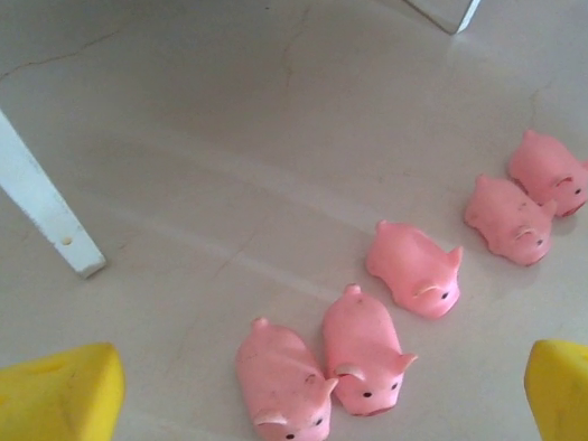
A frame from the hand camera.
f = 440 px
(1) Who's closer to the camera, point (192, 358) or the pale tabletop near (238, 101)? Use a full sentence.
Solution: Of point (192, 358) and the pale tabletop near (238, 101), nearest the camera position is point (192, 358).
(2) Compute the depth of the white shelf leg near (19, 174) in camera coordinates. Measure in cm. No need to be exact. Use a full sentence.
Solution: Along the camera's viewing axis, the white shelf leg near (19, 174) is 13 cm out.
(3) What's the depth to point (496, 177)? Measure in cm. No need to be exact. Use a full sentence.
Solution: Looking through the camera, point (496, 177) is about 25 cm away.
(4) How much distance separates the camera from point (133, 340)? Measure in cm. No need to be exact. Use a full sentence.
Solution: In this image, the depth of point (133, 340) is roughly 19 cm.
(5) How much distance separates the camera from point (460, 407)? Measure in cm. No need to be exact. Use a full sentence.
Solution: In camera coordinates, point (460, 407) has a depth of 19 cm.
(6) ok so point (238, 383) and point (262, 183), which one is further away from the camera in this shot
Use a full sentence.
Solution: Of point (238, 383) and point (262, 183), the more remote from the camera is point (262, 183).
(7) Is the camera more than 30 cm away from point (120, 262)? Answer yes or no.
Solution: no
